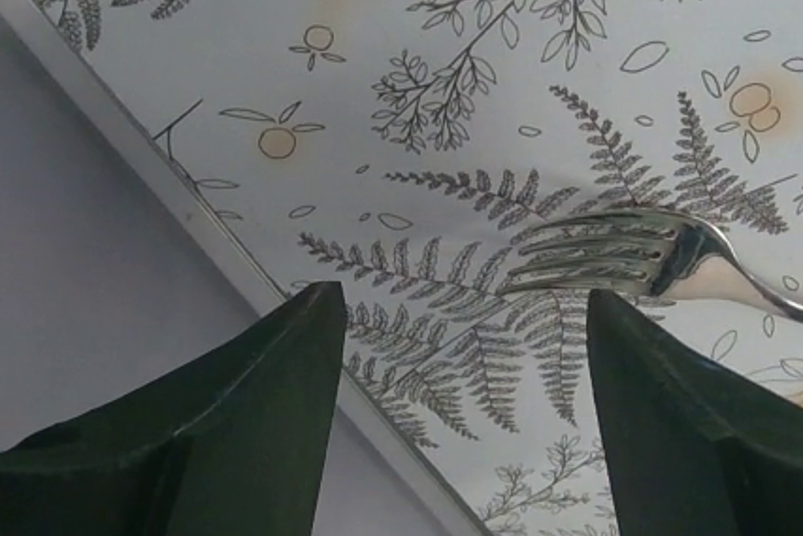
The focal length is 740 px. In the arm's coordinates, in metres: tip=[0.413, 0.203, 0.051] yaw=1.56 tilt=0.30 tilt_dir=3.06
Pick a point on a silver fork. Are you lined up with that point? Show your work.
Silver fork: at (649, 251)
Going straight down, the gripper lands at: (461, 205)
Error right in the image ≈ 0.047 m
Error up in the image ≈ -0.013 m
Image right, in the arm's axes = (cos(yaw), sin(yaw)) = (cos(1.56), sin(1.56)) = (0.011, 1.000)
Image up, in the arm's axes = (-sin(yaw), cos(yaw)) = (-1.000, 0.011)
Move = error right × image right + error up × image up = 0.047 × (0.011, 1.000) + (-0.013) × (-1.000, 0.011) = (0.014, 0.047) m
Goal = tip + move = (0.413, 0.203) + (0.014, 0.047) = (0.427, 0.250) m
Length of the move = √(0.014² + 0.047²) = 0.049 m
Lined up (within 0.02 m)? 0.049 ≥ 0.02, so no
